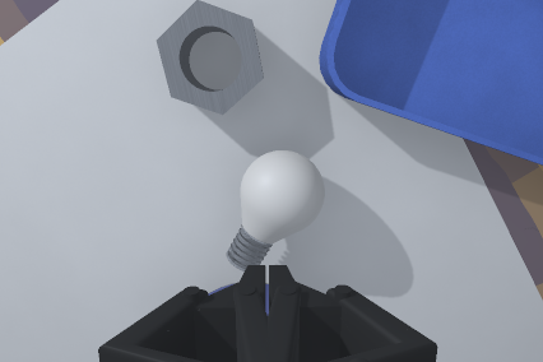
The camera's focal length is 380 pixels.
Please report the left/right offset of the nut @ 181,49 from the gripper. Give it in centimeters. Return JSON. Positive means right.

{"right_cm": -3.4}

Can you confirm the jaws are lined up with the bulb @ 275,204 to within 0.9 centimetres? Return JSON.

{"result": false}

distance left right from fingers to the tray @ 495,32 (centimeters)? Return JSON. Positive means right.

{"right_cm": 9.9}

